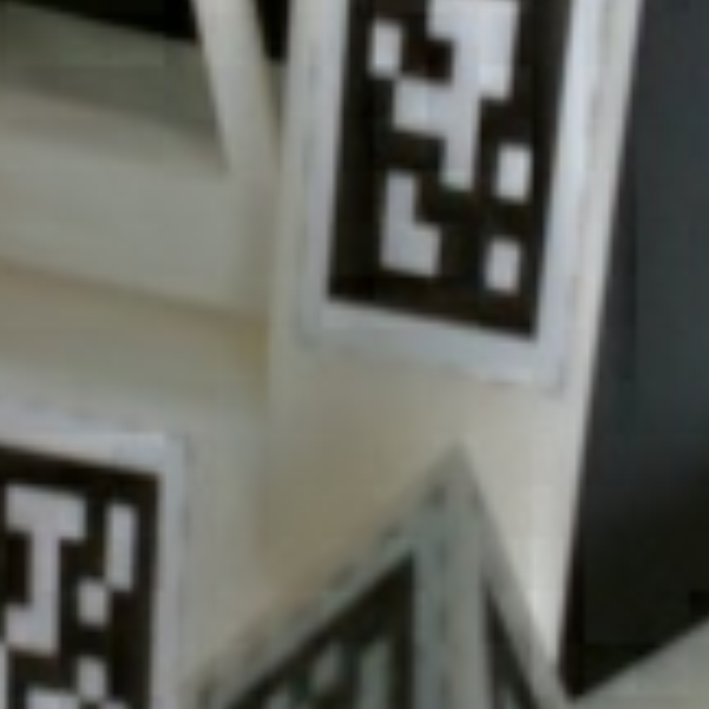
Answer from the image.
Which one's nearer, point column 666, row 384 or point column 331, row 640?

point column 331, row 640

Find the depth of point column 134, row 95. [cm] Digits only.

11.3

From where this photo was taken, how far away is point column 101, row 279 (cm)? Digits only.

10.2

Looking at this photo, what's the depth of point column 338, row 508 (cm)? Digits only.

10.0

